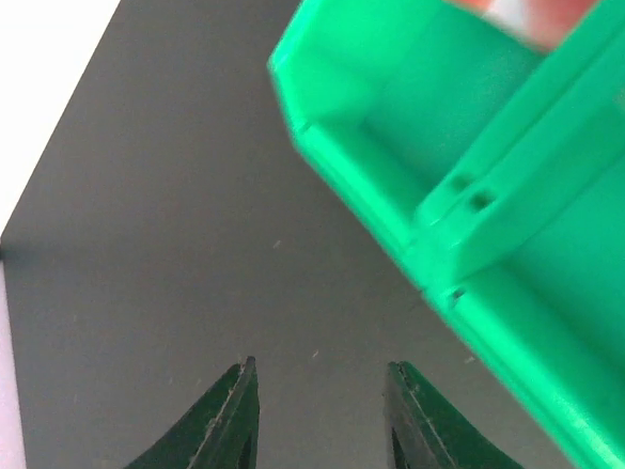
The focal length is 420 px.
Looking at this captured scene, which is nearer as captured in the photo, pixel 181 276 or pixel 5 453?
pixel 181 276

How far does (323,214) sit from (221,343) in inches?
5.96

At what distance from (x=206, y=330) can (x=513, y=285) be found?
10.32 inches

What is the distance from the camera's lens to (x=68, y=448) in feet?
1.89

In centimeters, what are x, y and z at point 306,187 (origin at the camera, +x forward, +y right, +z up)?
(29.3, -0.4, 3.3)

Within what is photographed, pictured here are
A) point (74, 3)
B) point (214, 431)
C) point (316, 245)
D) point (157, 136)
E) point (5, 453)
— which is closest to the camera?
point (214, 431)

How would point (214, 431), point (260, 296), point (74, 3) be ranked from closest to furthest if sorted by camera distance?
point (214, 431)
point (260, 296)
point (74, 3)

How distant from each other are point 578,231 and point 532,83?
85 millimetres

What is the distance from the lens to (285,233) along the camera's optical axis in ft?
1.00

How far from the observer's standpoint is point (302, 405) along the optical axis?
29.0 centimetres

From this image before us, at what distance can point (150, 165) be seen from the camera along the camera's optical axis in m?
0.44

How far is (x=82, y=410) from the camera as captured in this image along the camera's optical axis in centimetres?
54.4

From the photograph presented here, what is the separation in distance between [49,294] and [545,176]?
2.308 feet

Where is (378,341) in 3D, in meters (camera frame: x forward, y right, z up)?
(0.251, 0.040, -0.064)

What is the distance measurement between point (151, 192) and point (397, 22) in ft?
1.02

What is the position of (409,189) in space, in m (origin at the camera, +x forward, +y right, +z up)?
(0.219, 0.051, 0.023)

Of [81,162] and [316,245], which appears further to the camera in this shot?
[81,162]

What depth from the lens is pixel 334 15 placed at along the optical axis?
0.19 m

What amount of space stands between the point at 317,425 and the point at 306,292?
0.296 feet

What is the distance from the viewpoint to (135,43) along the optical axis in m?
0.47

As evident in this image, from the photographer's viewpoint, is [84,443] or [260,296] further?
[84,443]

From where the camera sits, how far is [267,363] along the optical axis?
31.4cm

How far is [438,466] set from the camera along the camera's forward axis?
0.191 feet
